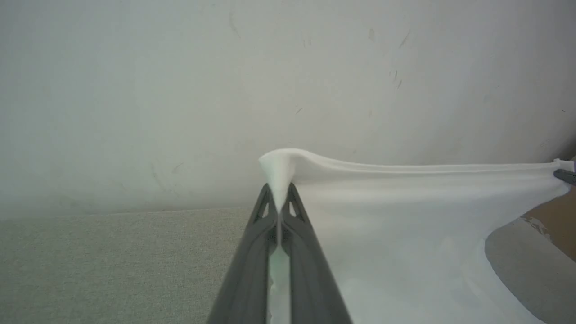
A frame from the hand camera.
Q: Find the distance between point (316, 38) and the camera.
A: 30.4 cm.
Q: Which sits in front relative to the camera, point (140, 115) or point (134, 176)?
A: Point (140, 115).
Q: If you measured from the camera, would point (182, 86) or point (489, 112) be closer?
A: Point (182, 86).
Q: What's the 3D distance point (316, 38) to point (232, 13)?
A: 11.5 cm.
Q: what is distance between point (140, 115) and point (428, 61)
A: 46.5 cm.
